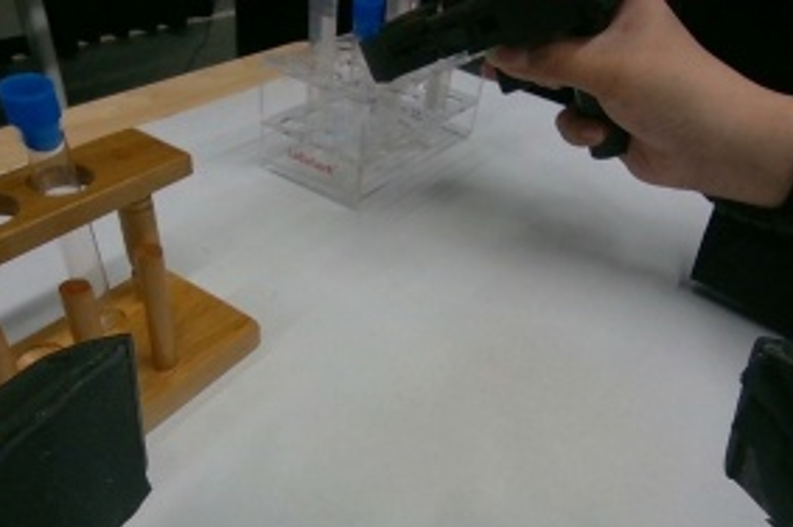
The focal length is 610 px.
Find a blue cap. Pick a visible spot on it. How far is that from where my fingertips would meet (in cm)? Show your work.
Where the fingertips would meet: pixel (430, 377), depth ≈ 11.4 cm
Blue cap: pixel (26, 91), depth ≈ 18.6 cm
Forward = object depth - fingertip depth = 18.6 - 11.4 = 7.2 cm
Right of the fingertips ≈ -11.8 cm
Down from the fingertips ≈ -8.3 cm
Straight-line distance = √(forward² + right² + down²) = √(7.2² + (-11.8)² + (-8.3)²) = 16.1 cm
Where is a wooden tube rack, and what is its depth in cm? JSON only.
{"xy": [158, 309], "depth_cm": 22.8}
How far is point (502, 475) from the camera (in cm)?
24.7
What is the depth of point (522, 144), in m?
0.485
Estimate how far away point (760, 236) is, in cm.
31.7
